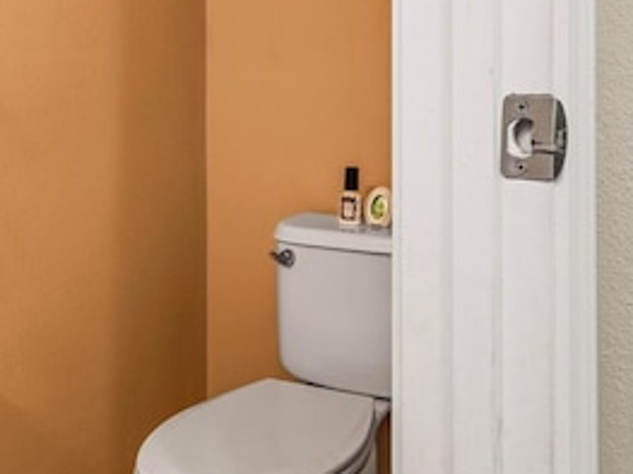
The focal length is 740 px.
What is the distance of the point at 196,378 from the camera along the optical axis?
6.71 feet

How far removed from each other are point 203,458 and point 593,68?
96 centimetres

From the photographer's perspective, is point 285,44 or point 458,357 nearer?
point 458,357

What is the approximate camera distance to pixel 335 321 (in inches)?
64.9

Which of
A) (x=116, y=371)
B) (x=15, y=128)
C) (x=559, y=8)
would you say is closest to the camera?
(x=559, y=8)

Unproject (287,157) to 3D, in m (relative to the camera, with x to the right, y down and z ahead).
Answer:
(-0.07, -0.20, 1.87)

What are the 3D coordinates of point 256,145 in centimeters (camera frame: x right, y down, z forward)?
(-15, -24, 191)

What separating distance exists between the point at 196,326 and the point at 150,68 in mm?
680

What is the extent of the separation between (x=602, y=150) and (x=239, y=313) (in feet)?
4.77

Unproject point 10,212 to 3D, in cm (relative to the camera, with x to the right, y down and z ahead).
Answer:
(-60, -6, 155)

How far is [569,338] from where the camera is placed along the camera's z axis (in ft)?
2.01

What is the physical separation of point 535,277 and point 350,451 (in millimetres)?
797

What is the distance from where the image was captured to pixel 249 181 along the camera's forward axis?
194 centimetres

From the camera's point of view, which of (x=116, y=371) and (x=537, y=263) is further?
(x=116, y=371)

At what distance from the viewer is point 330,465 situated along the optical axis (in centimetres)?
128

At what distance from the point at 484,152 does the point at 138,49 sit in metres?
1.32

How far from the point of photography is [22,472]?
5.36ft

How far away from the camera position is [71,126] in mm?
1633

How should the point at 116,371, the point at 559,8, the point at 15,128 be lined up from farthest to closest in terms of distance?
the point at 116,371
the point at 15,128
the point at 559,8

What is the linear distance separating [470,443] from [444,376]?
60 millimetres

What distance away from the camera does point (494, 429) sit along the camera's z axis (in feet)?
2.12

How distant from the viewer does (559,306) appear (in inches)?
24.0

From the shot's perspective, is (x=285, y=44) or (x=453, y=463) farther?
(x=285, y=44)
